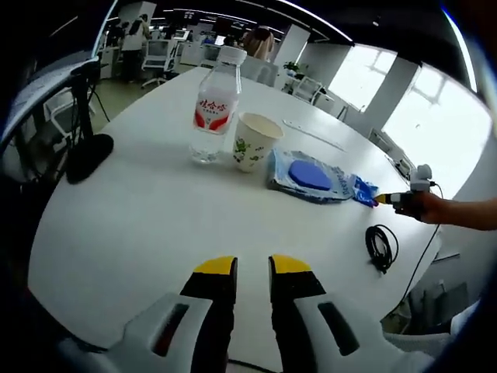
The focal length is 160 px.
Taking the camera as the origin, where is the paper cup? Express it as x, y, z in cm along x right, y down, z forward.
[0.2, -6.2, 22.1]
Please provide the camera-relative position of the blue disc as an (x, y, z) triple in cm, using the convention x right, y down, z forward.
[10.5, -1.9, 31.0]
